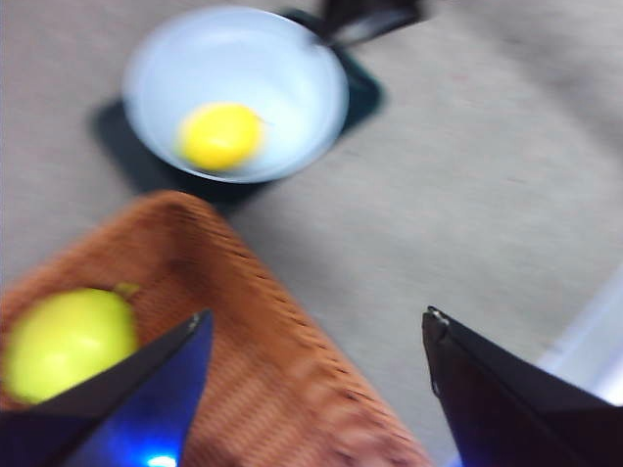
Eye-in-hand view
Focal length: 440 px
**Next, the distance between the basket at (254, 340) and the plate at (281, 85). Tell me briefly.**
roughly 27.3 centimeters

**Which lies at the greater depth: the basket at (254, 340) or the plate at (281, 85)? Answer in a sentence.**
The plate is further.

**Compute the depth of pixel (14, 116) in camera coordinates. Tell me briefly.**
45.4 centimeters or so.

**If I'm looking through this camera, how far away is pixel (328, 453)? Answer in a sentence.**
Its depth is about 33.0 centimeters.

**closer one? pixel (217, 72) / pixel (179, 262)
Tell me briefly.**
Pixel (179, 262), by the look of it.

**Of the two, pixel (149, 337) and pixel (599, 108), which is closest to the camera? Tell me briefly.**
Pixel (149, 337), by the look of it.

